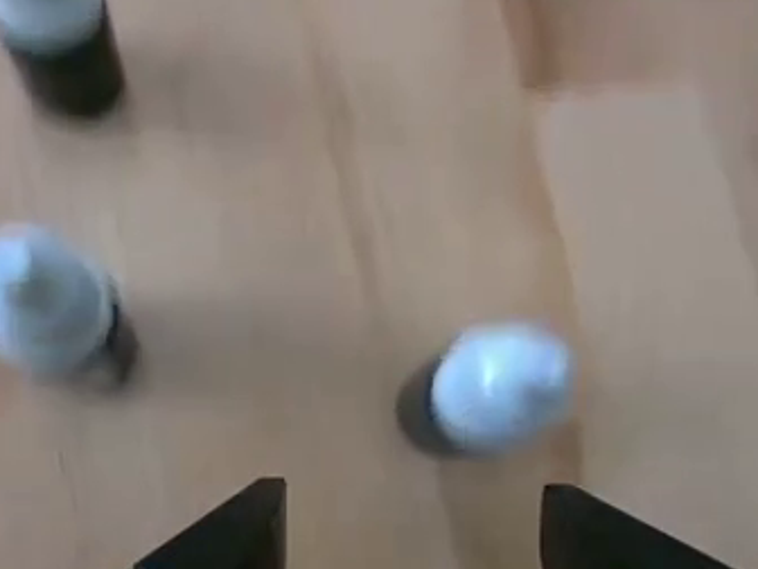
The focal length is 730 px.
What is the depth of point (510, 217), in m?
0.157
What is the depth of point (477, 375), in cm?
10.3
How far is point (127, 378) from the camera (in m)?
0.137
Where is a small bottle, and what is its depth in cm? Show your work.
Position in the image: (57, 23)
Opposite edges: (12, 53), (111, 30)
Size in pixels = √((111 − 12)² + (53 − 30)²) = 102 px
Physical size ≈ 1.6 cm
Distance from the camera = focal length × physical size / size in pixels = 730 × 1.6 / 102 = 11.5 cm
